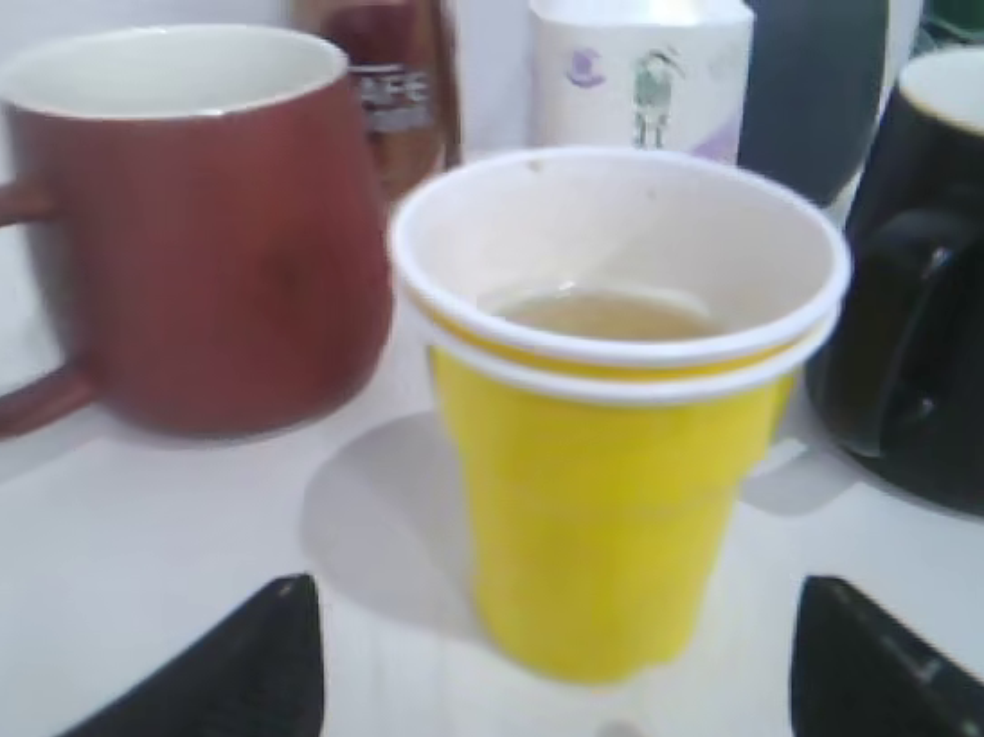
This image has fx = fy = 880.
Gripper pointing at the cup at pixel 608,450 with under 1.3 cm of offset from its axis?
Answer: no
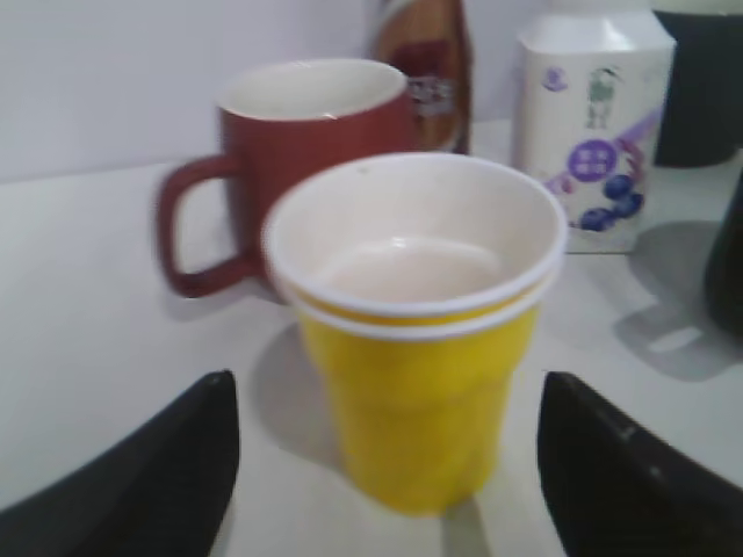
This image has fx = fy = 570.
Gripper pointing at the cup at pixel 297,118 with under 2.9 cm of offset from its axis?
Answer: no
